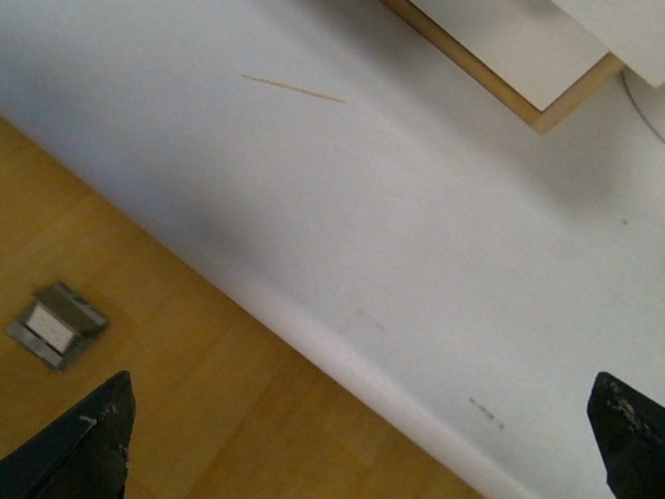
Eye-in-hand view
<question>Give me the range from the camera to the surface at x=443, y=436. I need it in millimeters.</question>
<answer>234 millimeters</answer>
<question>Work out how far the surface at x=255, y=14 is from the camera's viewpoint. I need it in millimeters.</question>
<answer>313 millimeters</answer>
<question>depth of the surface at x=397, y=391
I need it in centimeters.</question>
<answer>23.5 centimeters</answer>
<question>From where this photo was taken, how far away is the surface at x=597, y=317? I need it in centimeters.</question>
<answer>30.6 centimeters</answer>
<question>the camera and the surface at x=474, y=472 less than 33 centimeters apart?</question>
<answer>yes</answer>
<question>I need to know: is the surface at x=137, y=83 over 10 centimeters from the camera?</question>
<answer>yes</answer>
